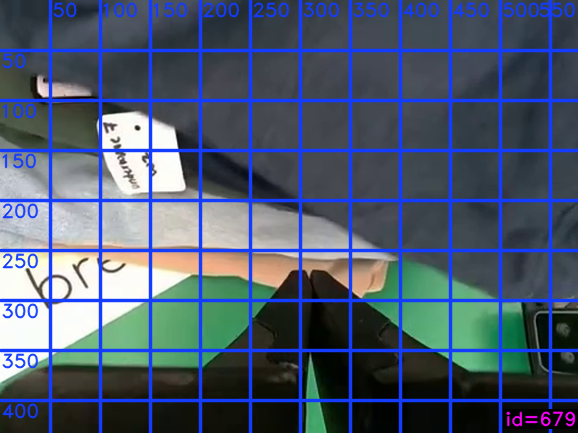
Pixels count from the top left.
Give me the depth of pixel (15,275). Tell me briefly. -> 9 inches or so.
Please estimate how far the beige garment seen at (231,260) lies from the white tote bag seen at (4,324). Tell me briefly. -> About 6 inches.
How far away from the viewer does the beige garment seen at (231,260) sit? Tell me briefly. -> 10 inches, roughly.
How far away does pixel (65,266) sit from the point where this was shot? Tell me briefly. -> Roughly 10 inches.
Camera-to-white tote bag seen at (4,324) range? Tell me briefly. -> The depth is 9 inches.
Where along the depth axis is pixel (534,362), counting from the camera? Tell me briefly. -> 12 inches, roughly.
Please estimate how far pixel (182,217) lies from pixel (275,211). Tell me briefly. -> Just about 2 inches.
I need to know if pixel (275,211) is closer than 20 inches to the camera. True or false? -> true
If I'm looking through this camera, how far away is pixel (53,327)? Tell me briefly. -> 9 inches, roughly.
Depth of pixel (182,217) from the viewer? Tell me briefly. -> I'd say 9 inches.
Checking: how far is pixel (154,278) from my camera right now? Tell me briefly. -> 10 inches from the camera.
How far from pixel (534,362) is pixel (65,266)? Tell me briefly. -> Approximately 13 inches.
